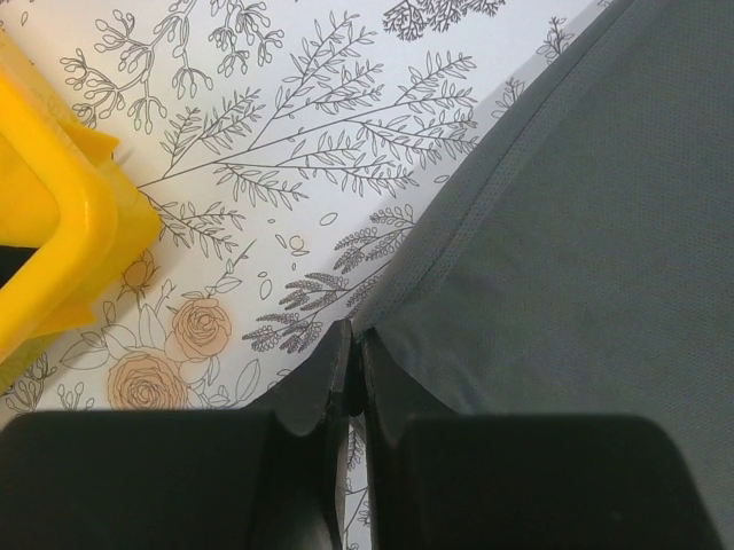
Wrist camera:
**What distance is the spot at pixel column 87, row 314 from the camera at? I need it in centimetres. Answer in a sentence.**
Seen from the camera, the spot at pixel column 87, row 314 lies at a depth of 18.6 centimetres.

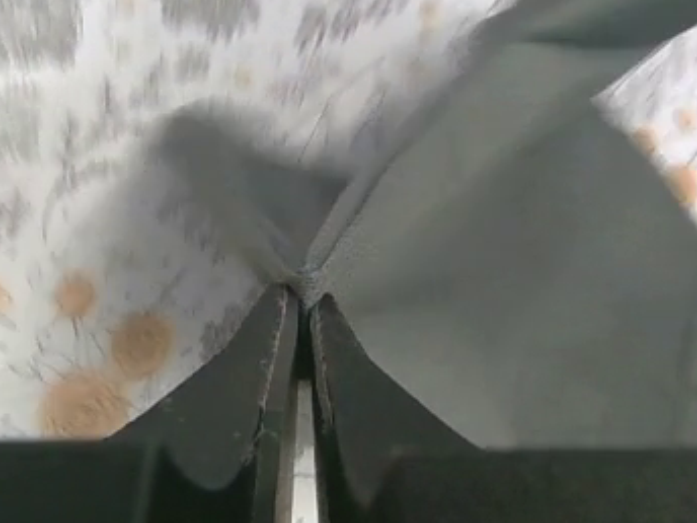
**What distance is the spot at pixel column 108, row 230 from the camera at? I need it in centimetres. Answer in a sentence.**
Seen from the camera, the spot at pixel column 108, row 230 lies at a depth of 38.6 centimetres.

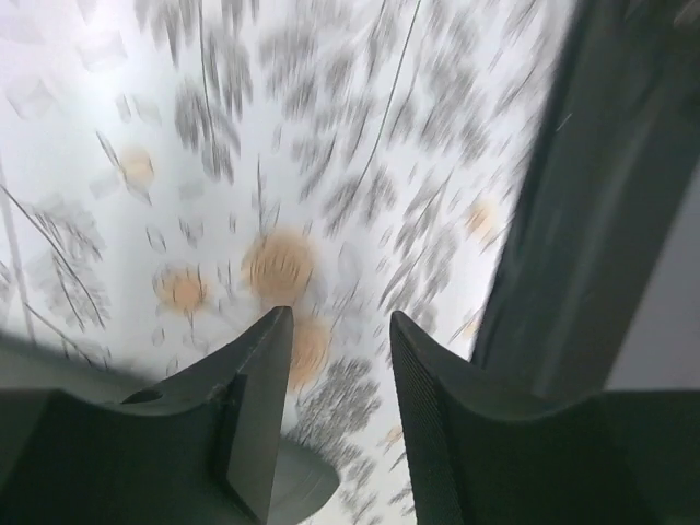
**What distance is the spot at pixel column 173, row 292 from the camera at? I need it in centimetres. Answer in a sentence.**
Seen from the camera, the spot at pixel column 173, row 292 lies at a depth of 16.1 centimetres.

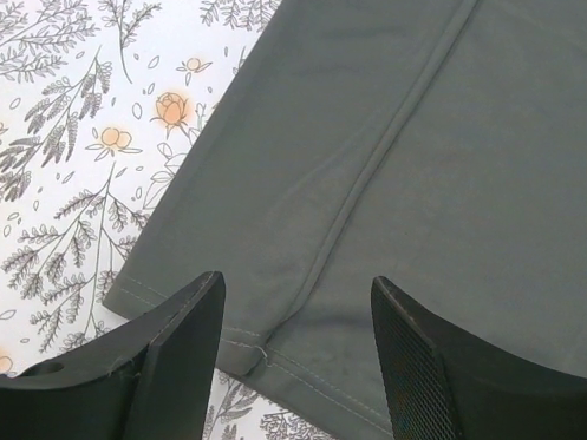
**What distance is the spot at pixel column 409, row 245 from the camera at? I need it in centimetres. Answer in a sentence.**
Seen from the camera, the spot at pixel column 409, row 245 lies at a depth of 25.4 centimetres.

